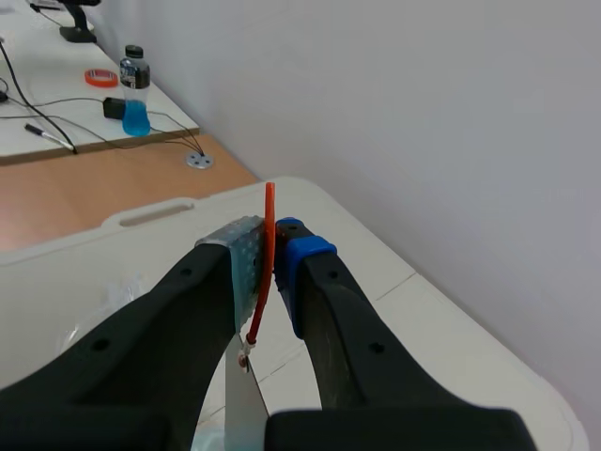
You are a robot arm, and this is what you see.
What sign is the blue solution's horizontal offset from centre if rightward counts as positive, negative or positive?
negative

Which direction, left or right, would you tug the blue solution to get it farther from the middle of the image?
left

